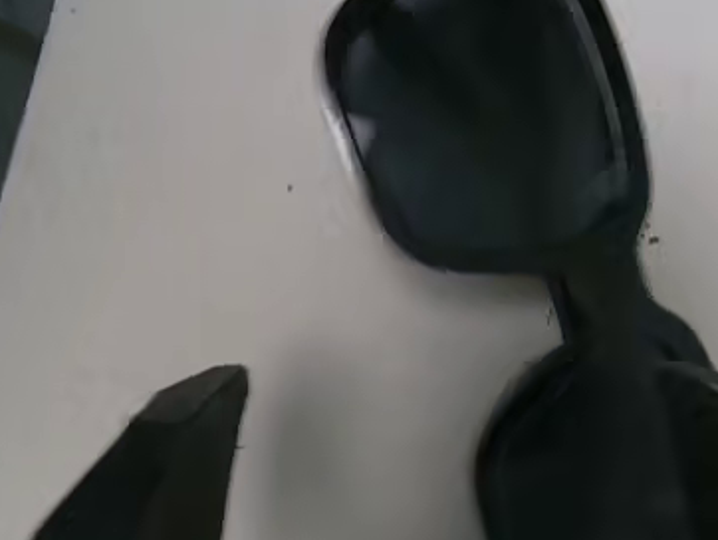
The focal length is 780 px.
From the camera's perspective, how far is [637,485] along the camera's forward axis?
157 mm

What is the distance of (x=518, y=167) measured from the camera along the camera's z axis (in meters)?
0.149

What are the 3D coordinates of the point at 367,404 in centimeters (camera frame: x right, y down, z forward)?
(0.2, 2.9, 17.0)

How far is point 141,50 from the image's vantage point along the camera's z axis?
6.36 inches

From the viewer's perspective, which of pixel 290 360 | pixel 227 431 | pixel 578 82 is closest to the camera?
pixel 227 431

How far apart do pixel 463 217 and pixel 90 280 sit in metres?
0.080

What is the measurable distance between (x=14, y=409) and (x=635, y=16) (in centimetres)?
15.5

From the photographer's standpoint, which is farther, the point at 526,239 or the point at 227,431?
the point at 526,239

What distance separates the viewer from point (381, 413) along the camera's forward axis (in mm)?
170

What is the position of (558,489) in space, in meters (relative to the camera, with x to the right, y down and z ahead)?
(0.042, 0.047, 0.162)

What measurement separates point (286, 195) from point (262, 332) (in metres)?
0.030

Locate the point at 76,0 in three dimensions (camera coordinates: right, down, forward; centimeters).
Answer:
(-5.6, -5.3, 16.1)

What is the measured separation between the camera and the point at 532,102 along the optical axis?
148 millimetres

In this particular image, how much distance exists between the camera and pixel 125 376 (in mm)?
172

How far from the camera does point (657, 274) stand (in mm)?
163

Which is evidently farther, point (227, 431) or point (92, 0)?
point (92, 0)

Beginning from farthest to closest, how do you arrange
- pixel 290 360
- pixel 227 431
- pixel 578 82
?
pixel 290 360 → pixel 578 82 → pixel 227 431

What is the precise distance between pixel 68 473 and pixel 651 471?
0.127 metres

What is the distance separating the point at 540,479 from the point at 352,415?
4.3 cm

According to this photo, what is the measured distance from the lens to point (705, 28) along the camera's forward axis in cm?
15.6

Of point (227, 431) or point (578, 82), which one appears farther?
point (578, 82)

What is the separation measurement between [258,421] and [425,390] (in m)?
0.037

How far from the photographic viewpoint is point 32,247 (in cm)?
16.8
